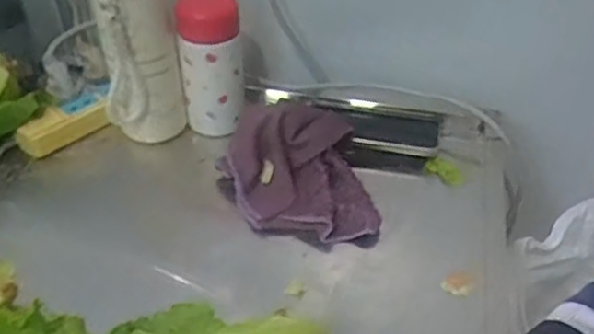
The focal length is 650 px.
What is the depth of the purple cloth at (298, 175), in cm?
67.7
